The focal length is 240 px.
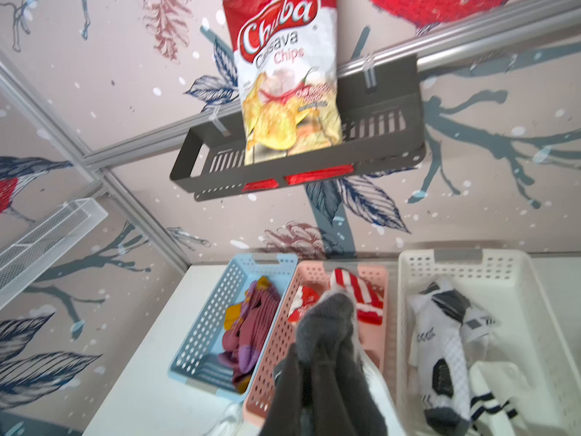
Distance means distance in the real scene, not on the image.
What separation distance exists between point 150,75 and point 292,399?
60.5 cm

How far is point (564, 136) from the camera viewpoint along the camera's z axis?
1.225 feet

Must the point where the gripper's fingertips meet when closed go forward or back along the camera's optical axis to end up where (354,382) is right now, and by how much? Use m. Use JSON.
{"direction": "back", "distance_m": 0.024}

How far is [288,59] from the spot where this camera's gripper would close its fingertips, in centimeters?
33.3

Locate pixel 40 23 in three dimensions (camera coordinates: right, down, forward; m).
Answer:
(-0.483, -0.351, 0.497)

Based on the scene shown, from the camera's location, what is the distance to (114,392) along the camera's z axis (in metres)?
0.64

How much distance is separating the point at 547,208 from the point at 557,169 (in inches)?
3.13

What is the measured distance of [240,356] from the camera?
48.9 cm

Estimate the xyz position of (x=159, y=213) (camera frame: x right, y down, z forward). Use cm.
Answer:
(-41.4, -1.5, 80.4)

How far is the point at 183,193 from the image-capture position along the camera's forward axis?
720mm

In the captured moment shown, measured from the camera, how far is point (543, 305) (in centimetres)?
34.8

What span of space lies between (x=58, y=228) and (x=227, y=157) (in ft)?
1.49

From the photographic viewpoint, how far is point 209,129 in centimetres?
47.7

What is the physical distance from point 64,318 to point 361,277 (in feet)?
2.39

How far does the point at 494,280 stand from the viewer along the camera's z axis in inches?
17.73

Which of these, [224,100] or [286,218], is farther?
[286,218]

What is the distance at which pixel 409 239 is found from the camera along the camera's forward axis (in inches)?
23.18

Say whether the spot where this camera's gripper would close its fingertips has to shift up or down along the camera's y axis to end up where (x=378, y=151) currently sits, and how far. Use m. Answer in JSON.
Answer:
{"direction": "up", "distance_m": 0.124}

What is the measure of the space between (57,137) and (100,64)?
0.24m

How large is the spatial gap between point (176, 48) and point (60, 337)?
0.68m

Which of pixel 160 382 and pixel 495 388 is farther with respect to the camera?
pixel 160 382

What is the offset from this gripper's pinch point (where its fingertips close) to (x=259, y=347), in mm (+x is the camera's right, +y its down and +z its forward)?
(-66, 191, 401)

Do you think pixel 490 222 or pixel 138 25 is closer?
pixel 138 25

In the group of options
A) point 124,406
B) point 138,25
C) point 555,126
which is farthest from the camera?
point 124,406

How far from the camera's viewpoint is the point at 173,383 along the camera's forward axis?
59.0 cm

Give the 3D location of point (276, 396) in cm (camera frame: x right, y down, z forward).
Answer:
(-0.4, 4.6, 6.9)

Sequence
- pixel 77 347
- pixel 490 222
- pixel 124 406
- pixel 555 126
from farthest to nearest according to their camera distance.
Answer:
1. pixel 77 347
2. pixel 124 406
3. pixel 490 222
4. pixel 555 126
